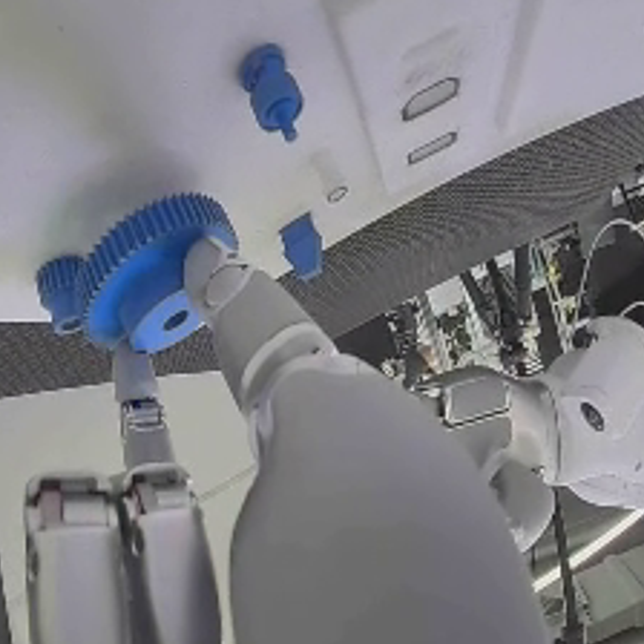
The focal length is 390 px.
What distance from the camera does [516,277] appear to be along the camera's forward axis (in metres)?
0.72

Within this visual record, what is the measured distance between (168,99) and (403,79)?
0.08 meters

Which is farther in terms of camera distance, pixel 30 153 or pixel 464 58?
pixel 464 58

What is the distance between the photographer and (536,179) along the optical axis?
1.078 feet

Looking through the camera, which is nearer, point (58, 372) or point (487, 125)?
point (487, 125)

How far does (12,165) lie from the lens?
84 mm

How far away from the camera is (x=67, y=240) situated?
0.13 m

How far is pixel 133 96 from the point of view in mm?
93

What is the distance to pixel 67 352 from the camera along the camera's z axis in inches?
8.88

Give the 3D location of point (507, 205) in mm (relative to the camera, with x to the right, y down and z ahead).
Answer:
(180, -95, 365)

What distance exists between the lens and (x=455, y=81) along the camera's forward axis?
14.3cm

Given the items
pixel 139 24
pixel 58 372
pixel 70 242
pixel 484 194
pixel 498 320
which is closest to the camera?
pixel 139 24

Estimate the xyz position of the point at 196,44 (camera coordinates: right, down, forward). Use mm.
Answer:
(-29, -59, 91)

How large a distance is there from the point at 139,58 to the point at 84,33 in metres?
0.02

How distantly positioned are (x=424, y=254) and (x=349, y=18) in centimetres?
34.0

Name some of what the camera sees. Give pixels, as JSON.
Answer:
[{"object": "gear", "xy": [153, 268]}]

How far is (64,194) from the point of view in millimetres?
106

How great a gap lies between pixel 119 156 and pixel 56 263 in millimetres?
51
